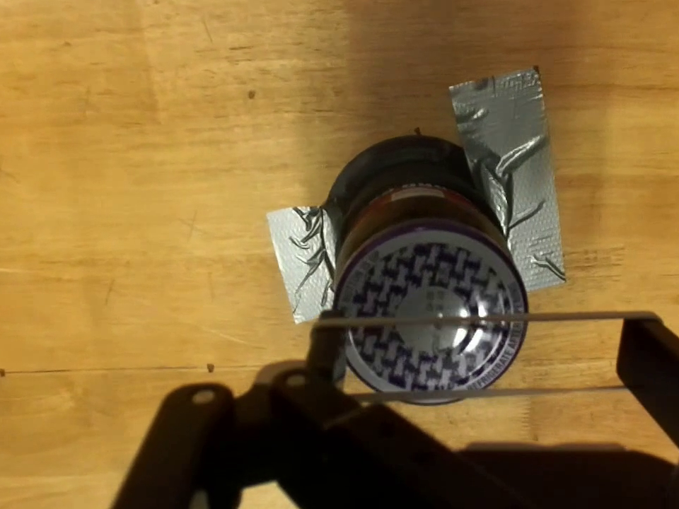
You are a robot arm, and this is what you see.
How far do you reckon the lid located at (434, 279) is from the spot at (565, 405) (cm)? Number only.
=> 21.2
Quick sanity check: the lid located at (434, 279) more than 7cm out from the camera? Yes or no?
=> Yes
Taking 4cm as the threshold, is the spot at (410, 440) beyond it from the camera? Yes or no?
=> Yes
